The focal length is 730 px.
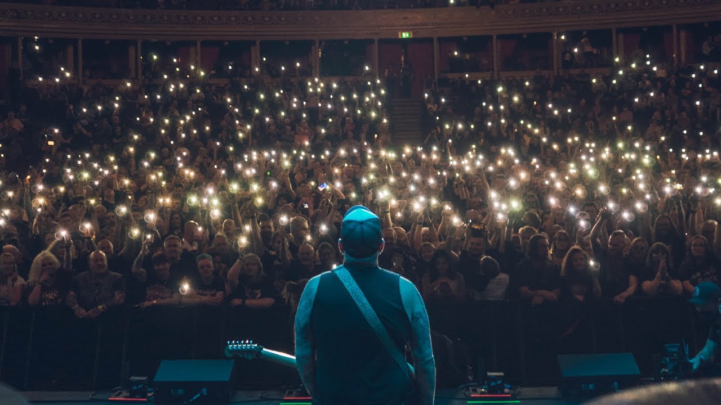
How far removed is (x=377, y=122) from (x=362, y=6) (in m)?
11.0

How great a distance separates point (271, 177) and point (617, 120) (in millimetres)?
10122

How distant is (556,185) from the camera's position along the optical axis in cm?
1311

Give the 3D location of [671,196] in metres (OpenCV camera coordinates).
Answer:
(4.95, -0.09, 11.65)

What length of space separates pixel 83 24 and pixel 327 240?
943 inches

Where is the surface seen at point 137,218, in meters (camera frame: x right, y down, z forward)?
(-3.58, 0.26, 11.72)

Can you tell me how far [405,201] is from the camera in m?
12.5

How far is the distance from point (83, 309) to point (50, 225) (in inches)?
151

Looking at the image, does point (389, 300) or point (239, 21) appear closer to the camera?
point (389, 300)

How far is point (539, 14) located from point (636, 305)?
23621 millimetres

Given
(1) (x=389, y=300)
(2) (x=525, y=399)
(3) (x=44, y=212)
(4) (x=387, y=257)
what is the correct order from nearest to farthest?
(1) (x=389, y=300) → (2) (x=525, y=399) → (4) (x=387, y=257) → (3) (x=44, y=212)

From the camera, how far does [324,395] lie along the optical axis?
3.71 metres

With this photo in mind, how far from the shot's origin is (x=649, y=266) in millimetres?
8672

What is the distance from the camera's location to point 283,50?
32031 mm

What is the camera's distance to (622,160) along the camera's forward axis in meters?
16.0

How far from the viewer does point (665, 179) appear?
529 inches

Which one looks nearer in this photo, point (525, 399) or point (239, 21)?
point (525, 399)

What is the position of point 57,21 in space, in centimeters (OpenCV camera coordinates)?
(-1226, -732, 2956)

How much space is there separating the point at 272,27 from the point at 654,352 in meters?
25.3

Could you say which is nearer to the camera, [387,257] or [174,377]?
[174,377]

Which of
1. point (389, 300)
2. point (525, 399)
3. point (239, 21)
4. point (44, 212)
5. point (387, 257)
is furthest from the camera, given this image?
point (239, 21)

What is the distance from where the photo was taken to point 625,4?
29234 millimetres

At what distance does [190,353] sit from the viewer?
27.3ft
